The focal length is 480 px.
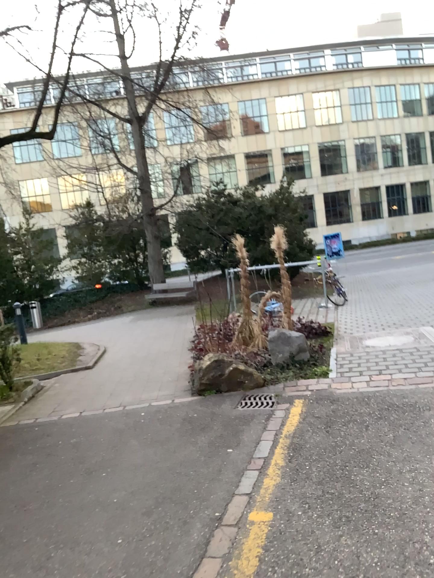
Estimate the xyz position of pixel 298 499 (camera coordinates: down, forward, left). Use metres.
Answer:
(1.28, 2.86, -0.49)

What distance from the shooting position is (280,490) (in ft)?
9.84

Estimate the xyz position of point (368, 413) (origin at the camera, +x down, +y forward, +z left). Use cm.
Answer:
(110, 407, -128)

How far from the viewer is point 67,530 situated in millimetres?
2828

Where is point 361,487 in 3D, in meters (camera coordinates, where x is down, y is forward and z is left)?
(1.22, 2.88, -0.87)

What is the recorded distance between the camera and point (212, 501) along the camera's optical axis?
298 cm

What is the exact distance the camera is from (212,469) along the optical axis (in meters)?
3.42

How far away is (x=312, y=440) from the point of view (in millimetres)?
3695

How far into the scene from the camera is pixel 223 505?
2916 mm

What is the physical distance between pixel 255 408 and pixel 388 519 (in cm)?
219

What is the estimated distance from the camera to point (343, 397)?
180 inches

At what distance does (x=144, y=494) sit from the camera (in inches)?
124

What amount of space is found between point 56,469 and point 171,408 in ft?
4.79

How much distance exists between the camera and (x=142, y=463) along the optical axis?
366cm
